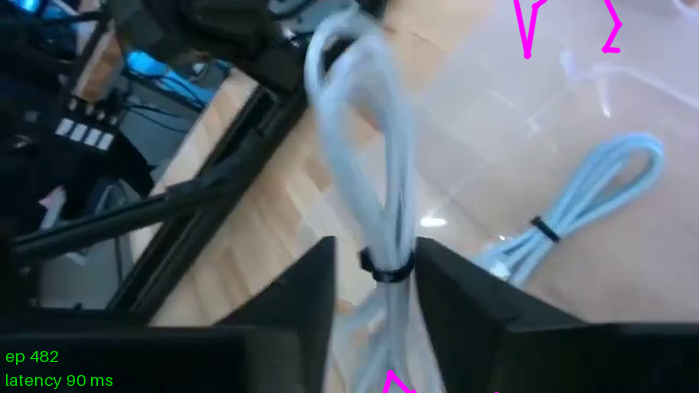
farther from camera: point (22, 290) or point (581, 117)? Point (22, 290)
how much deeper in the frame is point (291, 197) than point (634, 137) 143 millimeters
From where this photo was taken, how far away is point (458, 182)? 234 millimeters
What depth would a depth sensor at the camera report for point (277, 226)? 326 millimeters
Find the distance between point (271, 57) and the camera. 307 millimeters
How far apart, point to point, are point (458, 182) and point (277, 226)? 169 millimeters
